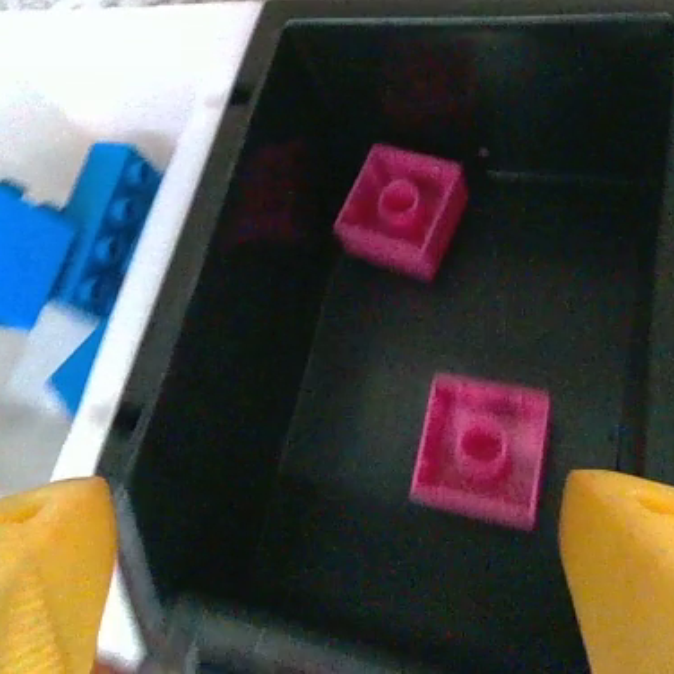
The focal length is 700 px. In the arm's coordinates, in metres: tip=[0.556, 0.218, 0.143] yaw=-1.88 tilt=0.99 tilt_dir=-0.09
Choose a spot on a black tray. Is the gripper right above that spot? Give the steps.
Black tray: pixel (199, 352)
Going straight down, the gripper lands at: (470, 572)
Offset right in the image ≈ -0.052 m
Offset up in the image ≈ 0.047 m
Image right, in the arm's axes = (cos(yaw), sin(yaw)) = (cos(-1.88), sin(-1.88)) = (-0.304, -0.953)
Image up, in the arm's axes = (-sin(yaw), cos(yaw)) = (0.953, -0.304)
Move = offset right · image right + offset up · image up = -0.052 · (-0.304, -0.953) + 0.047 · (0.953, -0.304) = (0.061, 0.035) m
Goal = tip + move = (0.556, 0.218) + (0.061, 0.035) = (0.617, 0.253) m
Distance to move = √(0.061² + 0.035²) = 0.070 m
Lined up (within 0.02 m)? 0.070 ≥ 0.02, so no
